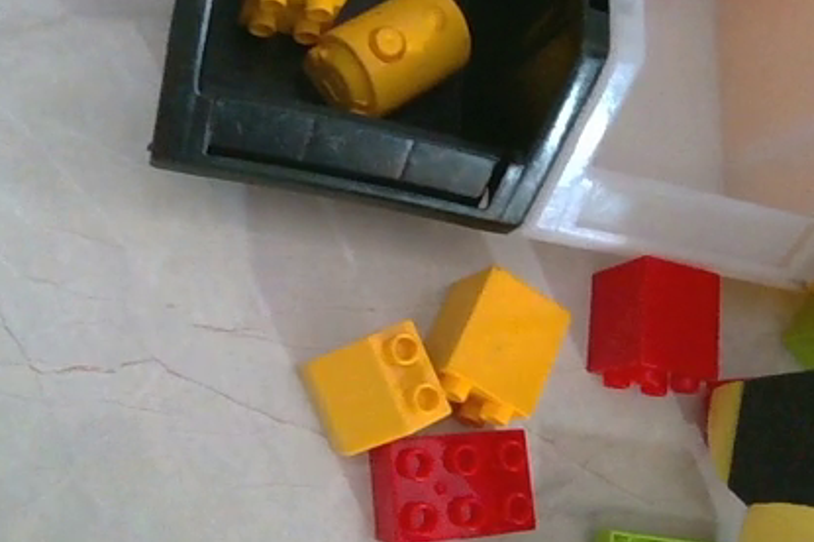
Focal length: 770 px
Input: Let me know the length of the flat red lego at (454,486). I need it in meters. No need to be exact. Return JSON.
Output: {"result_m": 0.05}
Input: How wide do my fingers need to spread to hold the flat red lego at (454,486), in meters? No need to be exact. Return JSON.
Output: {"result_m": 0.03}
Input: Could you estimate how far the black bin at (312,148) is from the camera, in meters? No need to be exact. Return JSON.
Output: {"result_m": 0.23}
